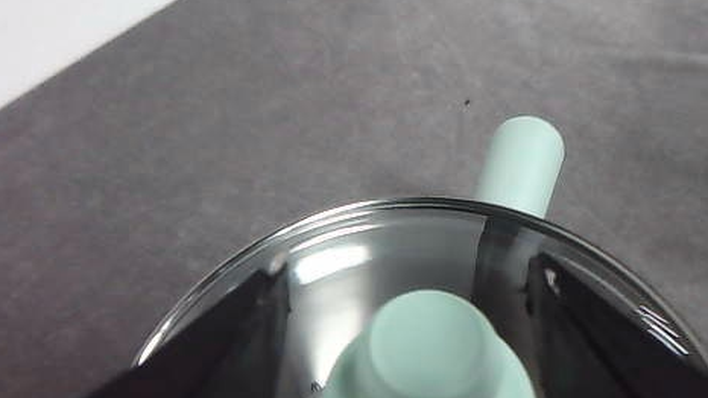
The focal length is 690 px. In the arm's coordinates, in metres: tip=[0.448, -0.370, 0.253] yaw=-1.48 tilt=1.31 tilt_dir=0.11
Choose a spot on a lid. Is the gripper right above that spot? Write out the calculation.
Lid: at (427, 380)
Going straight down, the gripper lands at: (424, 377)
Offset right in the picture ~ 0.000 m
Offset up in the picture ~ 0.000 m
Picture right, in the arm's axes = (cos(yaw), sin(yaw)) = (cos(-1.48), sin(-1.48)) = (0.091, -0.996)
Picture up, in the arm's axes = (-sin(yaw), cos(yaw)) = (0.996, 0.091)
Move = offset right * picture right + offset up * picture up = 0.000 * (0.091, -0.996) + 0.000 * (0.996, 0.091) = (0.000, 0.000) m
Target = tip + move = (0.448, -0.370) + (0.000, 0.000) = (0.448, -0.370) m
Distance to move = sqrt(0.000**2 + 0.000**2) = 0.000 m
Lined up (within 0.02 m)? 0.000 < 0.02, so yes
